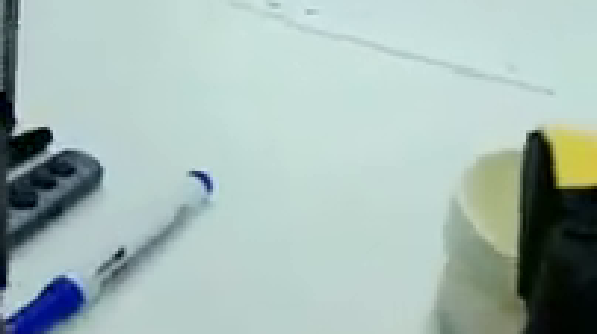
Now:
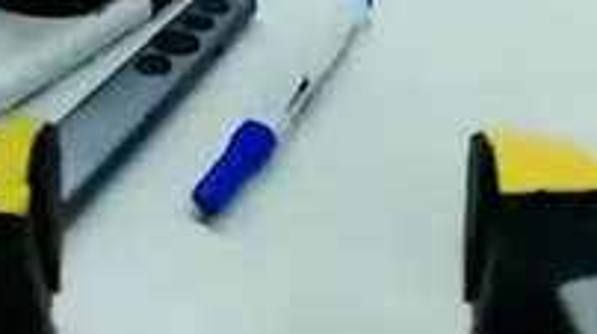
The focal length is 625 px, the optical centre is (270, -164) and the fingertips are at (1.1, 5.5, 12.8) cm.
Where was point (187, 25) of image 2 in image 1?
[32, 183]
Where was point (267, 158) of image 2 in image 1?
[74, 312]
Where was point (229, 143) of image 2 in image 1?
[40, 293]
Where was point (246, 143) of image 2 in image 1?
[56, 296]
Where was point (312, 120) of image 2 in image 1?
[127, 285]
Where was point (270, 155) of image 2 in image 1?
[77, 310]
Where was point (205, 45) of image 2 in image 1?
[44, 204]
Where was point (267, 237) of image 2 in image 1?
out of view
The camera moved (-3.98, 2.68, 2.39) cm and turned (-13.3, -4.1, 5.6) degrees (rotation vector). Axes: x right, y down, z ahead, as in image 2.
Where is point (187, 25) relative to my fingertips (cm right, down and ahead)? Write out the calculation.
Same point in image 1: (32, 183)
Lens distortion: too large to triangulate
Depth by eye ≈ 23.6 cm
Right of the camera ≈ -3.3 cm
Down from the camera ≈ 7.4 cm
Offset = (right, down, depth) - fingertips = (-3.3, 7.4, 23.6) - (1.1, 5.5, 12.8) = (-4.4, 1.9, 10.8) cm
Between the fingers? no
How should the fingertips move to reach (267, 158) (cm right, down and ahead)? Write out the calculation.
Same point in image 1: (74, 312)
Lens distortion: too large to triangulate
Depth by eye ≈ 17.1 cm
Right of the camera ≈ -0.1 cm
Down from the camera ≈ 9.7 cm
Offset = (right, down, depth) - fingertips = (-0.1, 9.7, 17.1) - (1.1, 5.5, 12.8) = (-1.2, 4.2, 4.3) cm
Between the fingers? no
